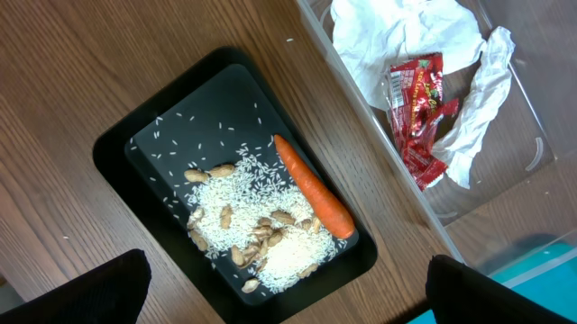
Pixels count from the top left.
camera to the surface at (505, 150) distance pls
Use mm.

328mm.

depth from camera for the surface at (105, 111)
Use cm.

31.5cm.

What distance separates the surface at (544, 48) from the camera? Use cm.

30.5cm.

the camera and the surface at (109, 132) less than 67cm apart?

Yes.

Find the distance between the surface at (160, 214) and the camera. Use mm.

332mm.

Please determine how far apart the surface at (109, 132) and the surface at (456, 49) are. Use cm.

36.3cm.

